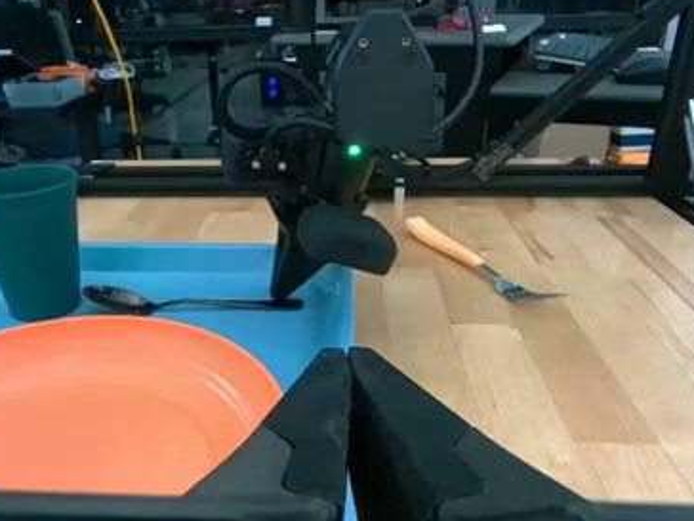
Report the depth value at the surface at [628, 254].
62.5 centimeters
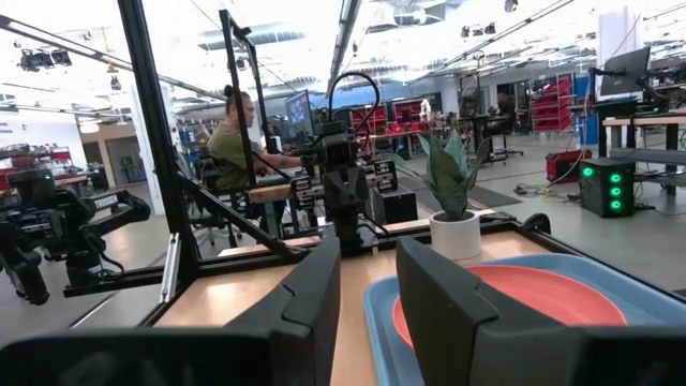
Report the depth value at the surface at [604, 42].
435.3 centimeters
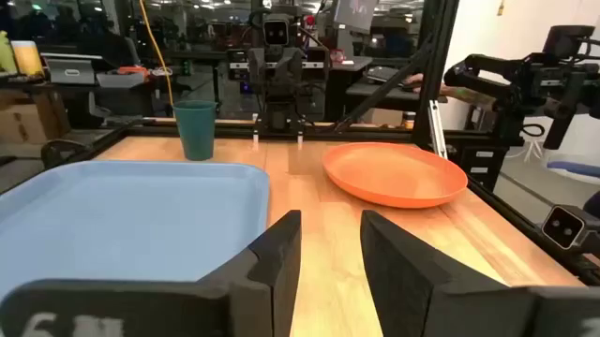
Report the depth value at the surface at [160, 203].
44.7 centimeters
